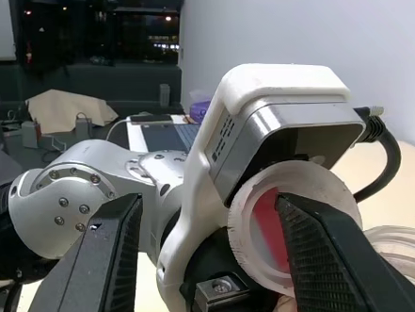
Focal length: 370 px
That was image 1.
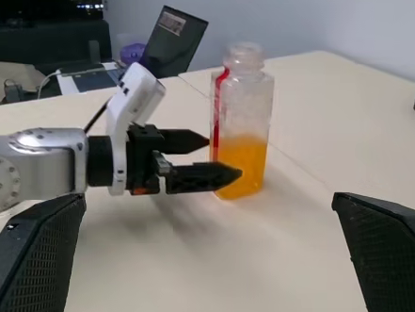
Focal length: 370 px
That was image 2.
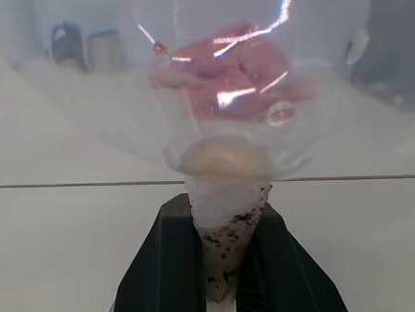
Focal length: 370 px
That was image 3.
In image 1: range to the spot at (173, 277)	15.7 cm
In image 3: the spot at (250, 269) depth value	7.1 cm
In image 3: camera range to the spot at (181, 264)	6.5 cm
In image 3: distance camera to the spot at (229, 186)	6.3 cm
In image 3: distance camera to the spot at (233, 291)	7.8 cm
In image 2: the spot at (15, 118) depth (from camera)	60.1 cm
